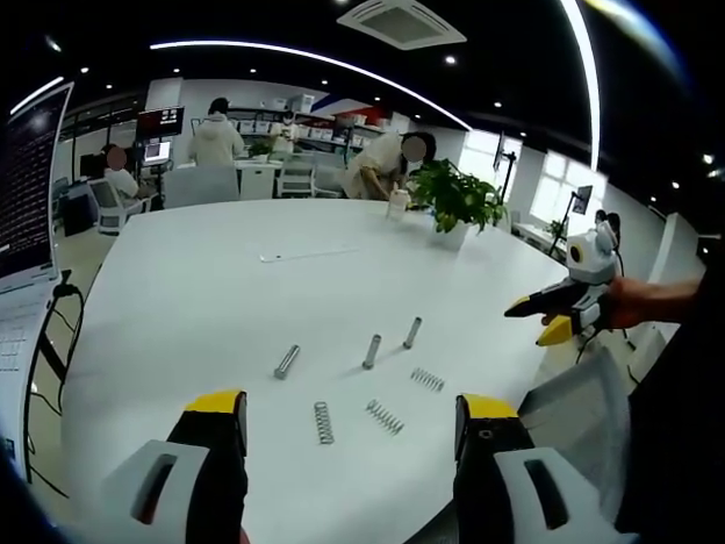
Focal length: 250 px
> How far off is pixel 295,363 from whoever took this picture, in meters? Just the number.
0.316
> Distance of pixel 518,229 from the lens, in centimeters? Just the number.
293.2
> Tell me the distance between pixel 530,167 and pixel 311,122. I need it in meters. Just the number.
5.257
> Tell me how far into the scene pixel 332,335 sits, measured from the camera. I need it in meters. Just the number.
0.382
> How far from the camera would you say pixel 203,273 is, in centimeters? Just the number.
45.2
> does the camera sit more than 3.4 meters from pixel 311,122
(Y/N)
Y
